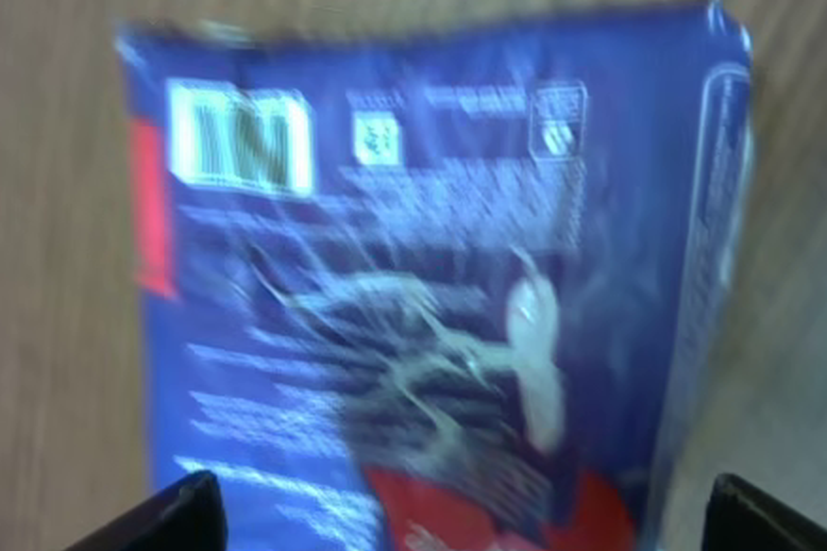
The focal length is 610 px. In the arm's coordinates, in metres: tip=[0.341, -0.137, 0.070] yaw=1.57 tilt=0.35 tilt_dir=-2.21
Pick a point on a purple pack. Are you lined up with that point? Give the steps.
Purple pack: pixel (438, 202)
Spot straight below the gripper: (544, 348)
Gap right in the picture: about -0.011 m
Gap up in the picture: about 0.045 m
Picture right, in the arm's axes = (cos(yaw), sin(yaw)) = (cos(1.57), sin(1.57)) = (0.001, 1.000)
Picture up, in the arm's axes = (-sin(yaw), cos(yaw)) = (-1.000, 0.001)
Move = gap right * picture right + gap up * picture up = -0.011 * (0.001, 1.000) + 0.045 * (-1.000, 0.001) = (-0.045, -0.011) m
New position = tip + move = (0.341, -0.137) + (-0.045, -0.011) = (0.296, -0.148) m
Distance to move = sqrt((-0.045)^2 + (-0.011)^2) = 0.046 m
Lined up (within 0.02 m)? 0.046 >= 0.02, so no
